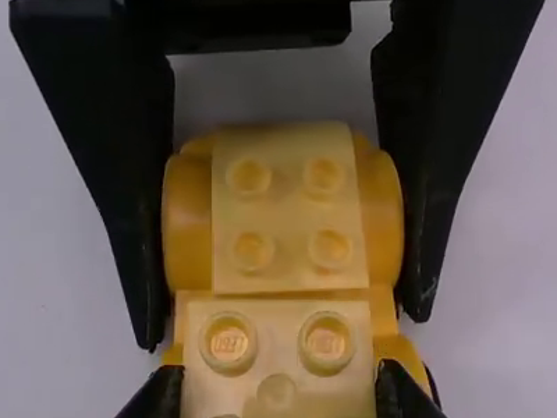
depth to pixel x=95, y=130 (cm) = 10.3
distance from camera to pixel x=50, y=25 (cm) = 9.3
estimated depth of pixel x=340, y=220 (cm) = 11.2
